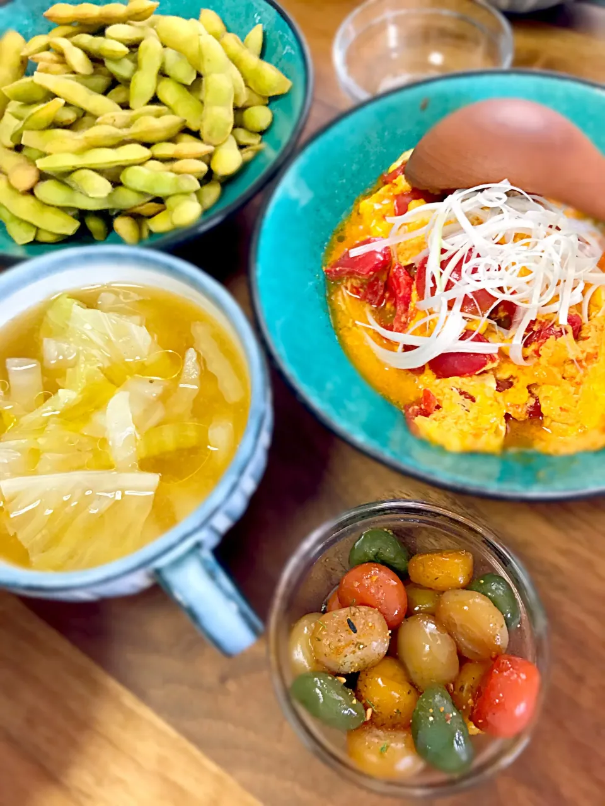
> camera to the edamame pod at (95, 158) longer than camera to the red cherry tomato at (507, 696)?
yes
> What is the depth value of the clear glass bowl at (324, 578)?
0.382 meters
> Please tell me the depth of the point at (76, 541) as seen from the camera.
0.349 meters
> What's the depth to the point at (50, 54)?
0.459 meters
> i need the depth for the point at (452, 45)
0.574 meters
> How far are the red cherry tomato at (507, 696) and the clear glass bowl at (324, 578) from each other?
0.083 meters
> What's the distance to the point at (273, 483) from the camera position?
0.409 meters
